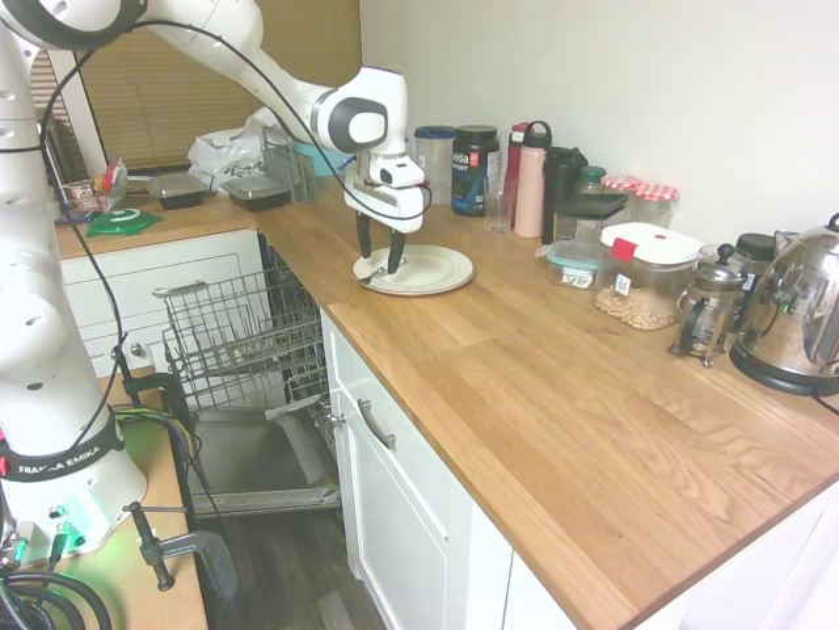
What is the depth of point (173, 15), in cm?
57.5
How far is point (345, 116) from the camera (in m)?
0.77
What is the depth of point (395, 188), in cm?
86.9
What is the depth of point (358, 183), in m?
0.97
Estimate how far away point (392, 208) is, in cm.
90.0
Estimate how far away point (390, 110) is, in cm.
83.9
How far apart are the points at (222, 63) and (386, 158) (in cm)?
30.2
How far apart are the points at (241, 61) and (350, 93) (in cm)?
18.1
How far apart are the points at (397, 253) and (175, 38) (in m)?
0.48
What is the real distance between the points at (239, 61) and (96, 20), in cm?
19.3
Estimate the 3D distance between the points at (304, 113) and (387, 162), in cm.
15.3
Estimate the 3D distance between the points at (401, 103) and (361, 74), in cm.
7.8
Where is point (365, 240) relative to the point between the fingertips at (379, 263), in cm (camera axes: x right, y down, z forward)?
-2.9, -4.4, 0.6
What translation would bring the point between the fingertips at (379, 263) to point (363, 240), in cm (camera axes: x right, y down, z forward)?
-3.1, -4.4, 0.4
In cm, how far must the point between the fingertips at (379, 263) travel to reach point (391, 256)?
6.2
